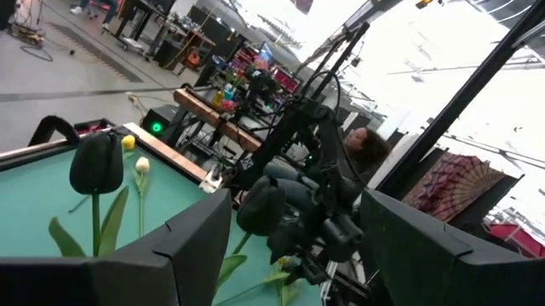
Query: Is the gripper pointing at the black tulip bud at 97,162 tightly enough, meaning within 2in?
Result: No.
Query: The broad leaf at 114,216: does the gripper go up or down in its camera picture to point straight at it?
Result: Down.
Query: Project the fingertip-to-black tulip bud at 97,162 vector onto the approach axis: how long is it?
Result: Around 3in.
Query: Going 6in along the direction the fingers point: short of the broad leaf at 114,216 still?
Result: No.
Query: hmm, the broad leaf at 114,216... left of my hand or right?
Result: Left.
